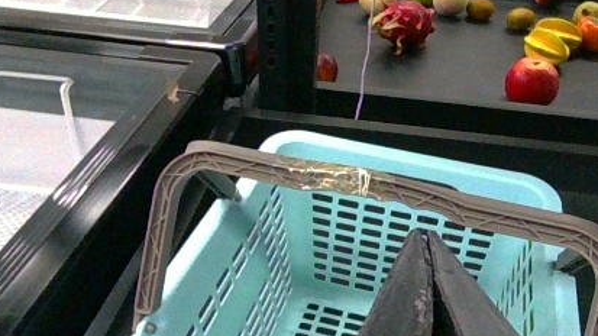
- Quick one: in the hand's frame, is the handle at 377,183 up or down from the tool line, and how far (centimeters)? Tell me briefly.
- You'd move 11.8 centimeters down.
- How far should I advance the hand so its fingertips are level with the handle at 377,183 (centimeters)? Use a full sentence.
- Depth-wise, along the approach, the handle at 377,183 lies in front of the fingers by 19.6 centimeters.
